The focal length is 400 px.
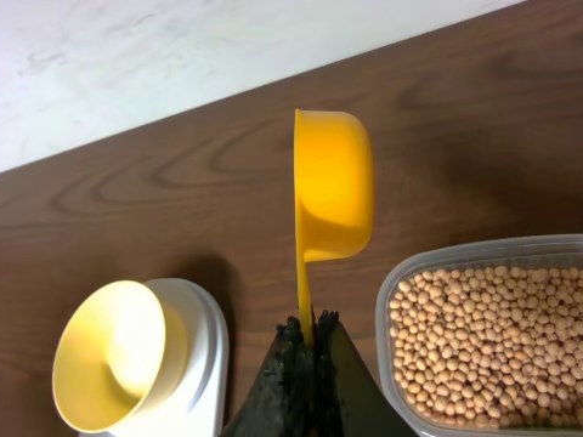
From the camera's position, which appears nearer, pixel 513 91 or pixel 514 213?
pixel 514 213

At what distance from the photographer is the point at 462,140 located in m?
0.370

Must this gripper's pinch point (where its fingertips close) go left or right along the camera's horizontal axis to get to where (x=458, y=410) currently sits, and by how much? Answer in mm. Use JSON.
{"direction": "right", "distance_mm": 95}

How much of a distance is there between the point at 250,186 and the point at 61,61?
29.1 centimetres

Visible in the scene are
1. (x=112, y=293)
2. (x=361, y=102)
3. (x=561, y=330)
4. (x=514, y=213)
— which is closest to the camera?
(x=561, y=330)

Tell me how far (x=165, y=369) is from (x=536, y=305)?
268 mm

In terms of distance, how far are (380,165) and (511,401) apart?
23.5 cm

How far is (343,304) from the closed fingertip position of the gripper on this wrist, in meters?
0.259

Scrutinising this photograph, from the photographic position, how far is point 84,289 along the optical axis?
19.41 inches

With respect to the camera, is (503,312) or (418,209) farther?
(418,209)

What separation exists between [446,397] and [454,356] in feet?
0.083

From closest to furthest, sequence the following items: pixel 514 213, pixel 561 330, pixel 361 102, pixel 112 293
pixel 561 330
pixel 514 213
pixel 112 293
pixel 361 102

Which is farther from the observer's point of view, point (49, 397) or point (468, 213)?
point (49, 397)

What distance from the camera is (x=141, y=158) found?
0.560 m

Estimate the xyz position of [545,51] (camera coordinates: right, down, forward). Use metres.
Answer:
(0.248, -0.162, 0.374)

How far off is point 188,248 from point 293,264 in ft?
0.444

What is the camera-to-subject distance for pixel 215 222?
1.477 ft

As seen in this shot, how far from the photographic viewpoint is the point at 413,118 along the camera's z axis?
1.320 ft

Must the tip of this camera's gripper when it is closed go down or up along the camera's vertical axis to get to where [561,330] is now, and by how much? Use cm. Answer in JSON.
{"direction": "down", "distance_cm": 3.5}

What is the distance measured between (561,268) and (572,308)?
0.99 inches

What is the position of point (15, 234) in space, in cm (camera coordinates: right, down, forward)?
(-42.4, 2.5, 61.0)

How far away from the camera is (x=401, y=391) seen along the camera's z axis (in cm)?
23.8

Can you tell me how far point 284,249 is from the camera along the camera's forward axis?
0.397 meters

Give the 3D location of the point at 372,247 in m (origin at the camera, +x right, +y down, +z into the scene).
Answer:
(0.074, 0.026, 0.359)

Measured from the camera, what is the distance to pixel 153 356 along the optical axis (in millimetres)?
358

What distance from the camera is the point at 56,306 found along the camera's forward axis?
1.643ft

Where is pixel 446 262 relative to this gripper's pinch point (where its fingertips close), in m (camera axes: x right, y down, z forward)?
(0.101, -0.005, 0.165)
